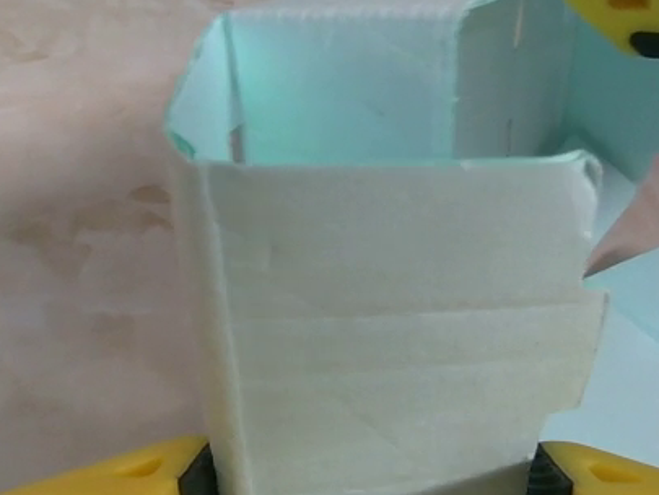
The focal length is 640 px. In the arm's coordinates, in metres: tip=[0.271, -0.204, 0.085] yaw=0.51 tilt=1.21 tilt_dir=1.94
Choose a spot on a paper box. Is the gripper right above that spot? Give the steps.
Paper box: pixel (391, 205)
Where the gripper would land: (377, 470)
Gap right in the picture ≈ -0.016 m, after correcting for the viewing angle (in raw pixels, the point is right of the landing spot)
Gap up in the picture ≈ 0.009 m
Picture right, in the arm's axes = (cos(yaw), sin(yaw)) = (cos(0.51), sin(0.51)) = (0.873, 0.488)
Picture up, in the arm's axes = (-sin(yaw), cos(yaw)) = (-0.488, 0.873)
Move = gap right × picture right + gap up × picture up = -0.016 × (0.873, 0.488) + 0.009 × (-0.488, 0.873) = (-0.018, 0.000) m
Goal = tip + move = (0.271, -0.204) + (-0.018, 0.000) = (0.253, -0.204) m
Distance to move = √((-0.018)² + 0.000²) = 0.018 m
Lined up (within 0.02 m)? 0.018 < 0.02, so yes
